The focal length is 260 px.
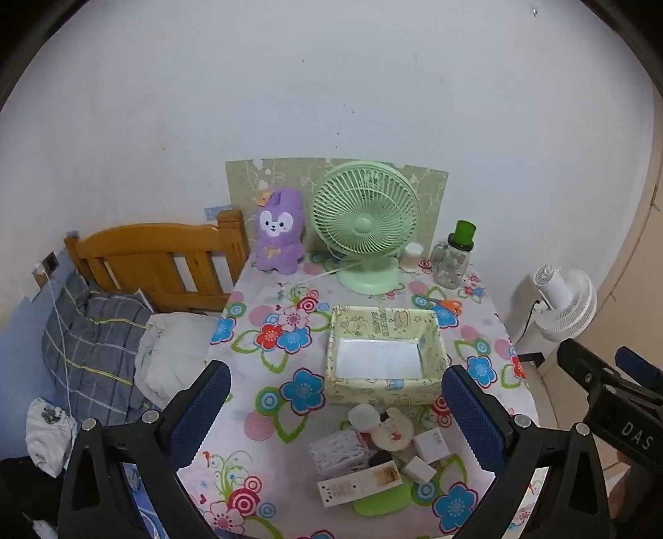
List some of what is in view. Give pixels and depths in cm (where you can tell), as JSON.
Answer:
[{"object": "small cup", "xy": [412, 257], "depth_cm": 67.9}, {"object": "cream disc", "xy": [392, 433], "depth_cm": 37.1}, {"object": "pale yellow patterned box", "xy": [385, 390], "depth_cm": 36.1}, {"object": "bed", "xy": [104, 324]}, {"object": "green-capped jar", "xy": [454, 259], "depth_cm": 60.2}, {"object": "white mesh block", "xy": [336, 452]}]

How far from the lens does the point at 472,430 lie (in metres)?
0.076

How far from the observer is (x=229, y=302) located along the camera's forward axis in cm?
60.2

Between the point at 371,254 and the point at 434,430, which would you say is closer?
the point at 434,430

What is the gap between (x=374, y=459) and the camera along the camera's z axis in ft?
1.117

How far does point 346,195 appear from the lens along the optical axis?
1.428 feet

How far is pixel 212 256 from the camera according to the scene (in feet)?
2.536

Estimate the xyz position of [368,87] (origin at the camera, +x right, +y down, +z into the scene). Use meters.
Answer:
(0.077, -0.470, 0.450)

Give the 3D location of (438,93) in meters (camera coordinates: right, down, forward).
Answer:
(0.251, -0.475, 0.441)

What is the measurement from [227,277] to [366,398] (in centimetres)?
64.9

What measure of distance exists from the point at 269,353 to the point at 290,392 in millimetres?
99

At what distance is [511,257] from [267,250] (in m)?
0.819

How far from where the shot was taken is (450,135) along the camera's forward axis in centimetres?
51.5

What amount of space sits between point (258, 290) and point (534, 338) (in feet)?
4.804

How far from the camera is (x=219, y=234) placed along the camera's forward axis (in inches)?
26.71

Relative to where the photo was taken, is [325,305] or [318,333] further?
[325,305]

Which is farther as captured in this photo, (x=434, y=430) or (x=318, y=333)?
(x=318, y=333)

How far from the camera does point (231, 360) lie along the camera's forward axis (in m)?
0.477
